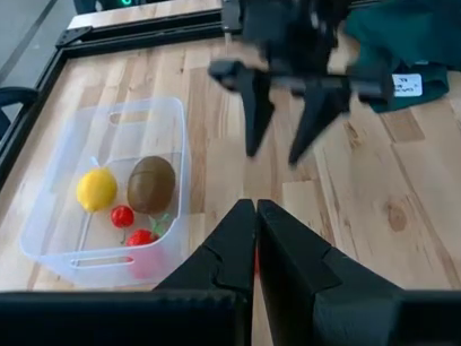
1. How much is the width of the yellow lemon in cm? No need to be exact.
Roughly 4 cm
2. Camera distance of the brown fruit in cm? No need to be exact.
Roughly 40 cm
